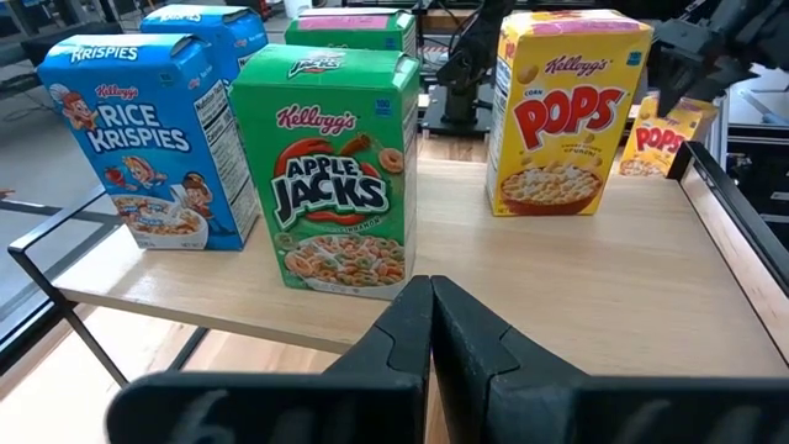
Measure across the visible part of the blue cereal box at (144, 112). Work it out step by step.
Actual size ≈ 12.7 cm
Edge pixels: (113, 35), (199, 248)
Size in the image = √((199 − 113)² + (248 − 35)²) = 230 px
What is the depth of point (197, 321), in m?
0.226
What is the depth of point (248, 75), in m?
0.163
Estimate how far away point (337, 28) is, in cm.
23.2
